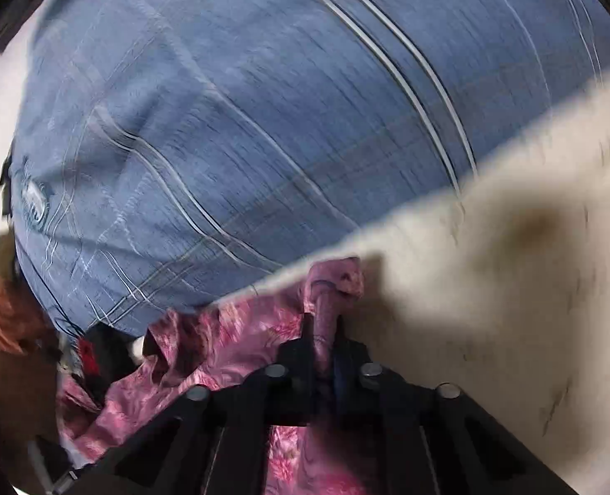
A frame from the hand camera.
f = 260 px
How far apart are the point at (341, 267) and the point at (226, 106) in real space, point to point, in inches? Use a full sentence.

The distance from the point at (341, 267) to the point at (226, 106) is 4.0 inches.

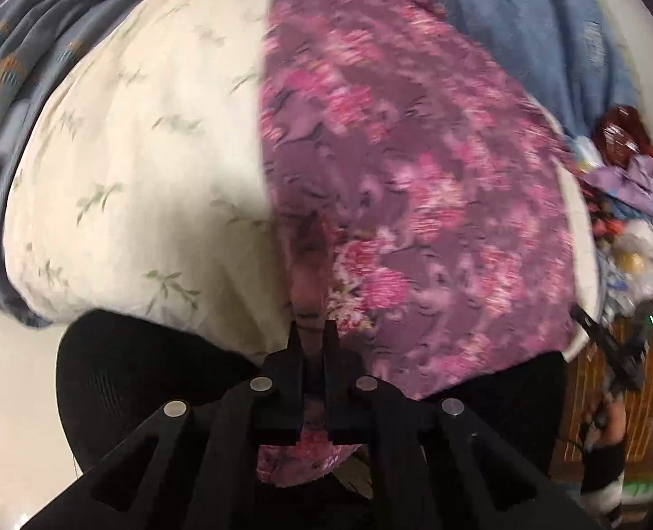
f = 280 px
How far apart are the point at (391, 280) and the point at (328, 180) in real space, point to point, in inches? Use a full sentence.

The distance from the point at (391, 280) to the point at (328, 180) is 2.2 inches.

